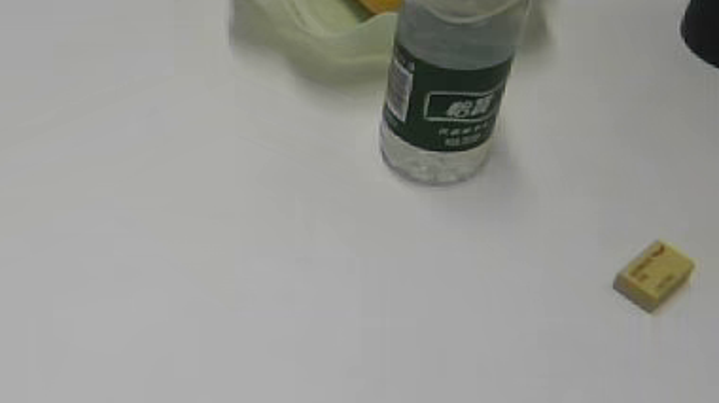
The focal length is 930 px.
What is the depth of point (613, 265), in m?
0.454
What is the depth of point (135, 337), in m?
0.427
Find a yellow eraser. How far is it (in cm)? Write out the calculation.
Location: (661, 267)
Endpoints: (631, 298), (678, 251)
Size in the image = sqrt((678 - 631)^2 + (298 - 251)^2) = 66 px
Real size ≈ 3.3 cm
Depth = focal length * real size / size in the image = 930 * 3.3 / 66 = 46.5 cm
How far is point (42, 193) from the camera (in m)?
0.489
